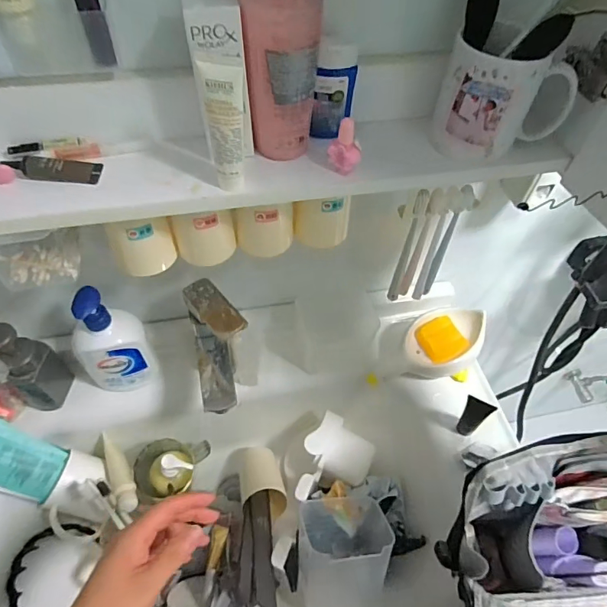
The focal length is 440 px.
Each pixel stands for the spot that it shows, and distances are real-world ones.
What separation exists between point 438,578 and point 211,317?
461 millimetres

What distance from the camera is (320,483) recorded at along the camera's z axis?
0.668 meters

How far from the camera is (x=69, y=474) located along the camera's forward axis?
60.3 cm

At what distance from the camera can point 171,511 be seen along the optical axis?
14.42 inches

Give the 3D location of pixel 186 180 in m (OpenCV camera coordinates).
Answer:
(-0.104, -0.110, 0.391)

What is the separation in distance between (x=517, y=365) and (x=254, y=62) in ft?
3.256

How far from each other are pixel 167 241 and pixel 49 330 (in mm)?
290

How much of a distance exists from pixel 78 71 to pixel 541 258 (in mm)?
792

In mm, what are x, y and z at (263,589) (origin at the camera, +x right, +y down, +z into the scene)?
(-49, 348, 536)

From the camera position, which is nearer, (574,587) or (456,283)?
(574,587)

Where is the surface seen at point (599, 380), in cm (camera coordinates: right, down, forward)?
(85.7, 22.2, 127.5)

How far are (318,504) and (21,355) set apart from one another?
1.431ft

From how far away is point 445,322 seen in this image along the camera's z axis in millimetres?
669

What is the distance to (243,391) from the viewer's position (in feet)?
2.187

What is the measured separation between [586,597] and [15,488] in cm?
66.7

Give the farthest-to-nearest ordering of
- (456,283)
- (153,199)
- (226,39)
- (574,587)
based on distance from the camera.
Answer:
(456,283)
(574,587)
(153,199)
(226,39)

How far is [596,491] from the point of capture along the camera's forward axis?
450 mm

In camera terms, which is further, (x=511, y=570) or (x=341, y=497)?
(x=341, y=497)

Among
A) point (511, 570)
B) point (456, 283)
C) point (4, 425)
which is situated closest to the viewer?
point (511, 570)

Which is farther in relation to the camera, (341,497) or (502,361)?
(502,361)

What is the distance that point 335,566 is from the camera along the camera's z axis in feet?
1.899

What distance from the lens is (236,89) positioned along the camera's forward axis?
32.0 cm

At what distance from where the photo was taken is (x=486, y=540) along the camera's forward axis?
0.524m
